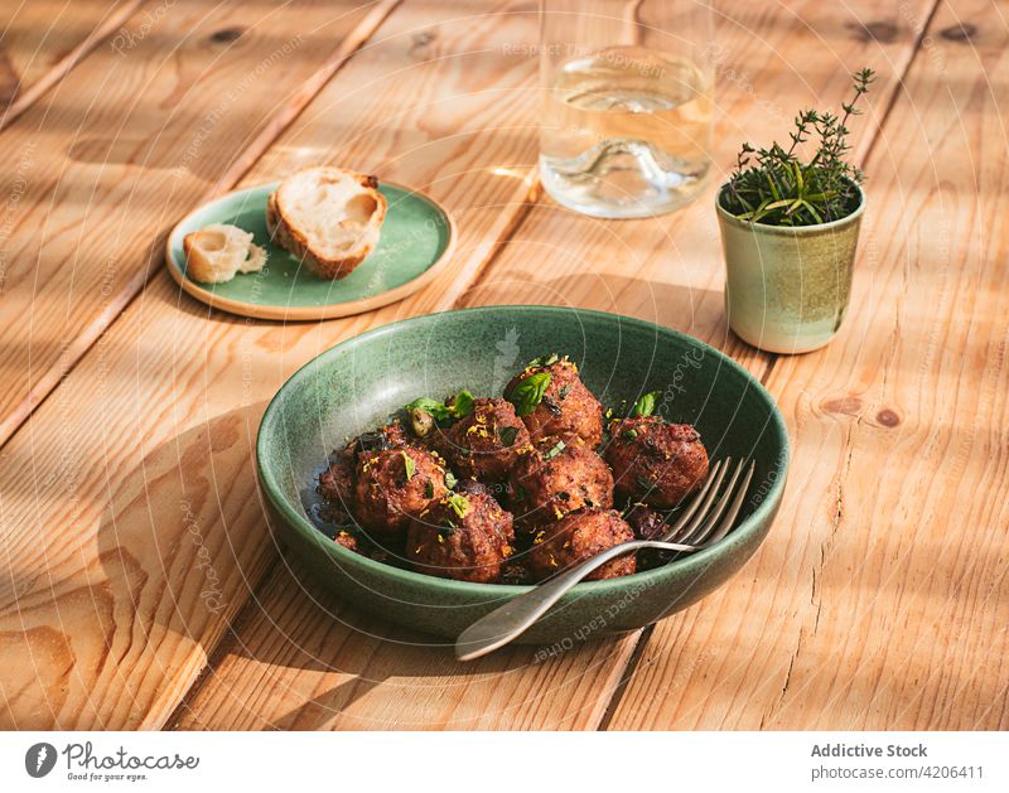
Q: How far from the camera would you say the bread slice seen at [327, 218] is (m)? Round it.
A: Its depth is about 1.05 metres.
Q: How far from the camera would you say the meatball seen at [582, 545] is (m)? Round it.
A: Its depth is about 0.77 metres.
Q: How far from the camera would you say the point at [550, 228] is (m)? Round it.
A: Its depth is about 1.09 metres.
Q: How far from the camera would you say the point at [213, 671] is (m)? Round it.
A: Its depth is about 0.80 metres.
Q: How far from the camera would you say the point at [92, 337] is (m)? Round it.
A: Its depth is about 1.01 metres.
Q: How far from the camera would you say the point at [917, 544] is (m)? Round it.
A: Its depth is about 0.86 metres.
